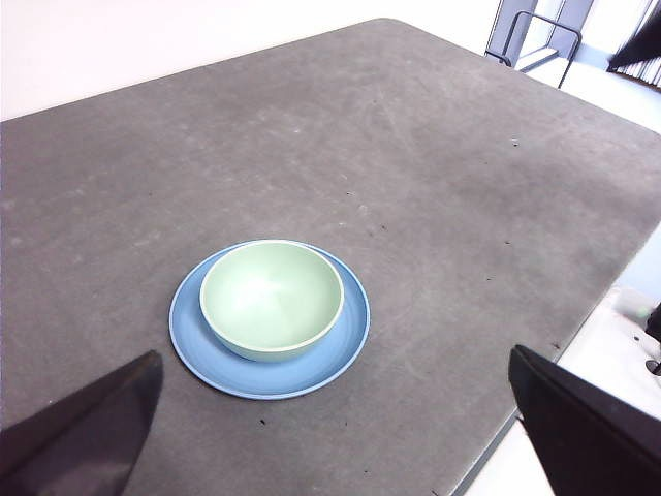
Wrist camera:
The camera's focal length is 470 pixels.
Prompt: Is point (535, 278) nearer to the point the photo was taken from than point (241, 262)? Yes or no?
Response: no

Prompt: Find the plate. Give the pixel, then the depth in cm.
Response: (347, 337), 48.3 cm

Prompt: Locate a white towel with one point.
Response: There isn't a white towel in this view.

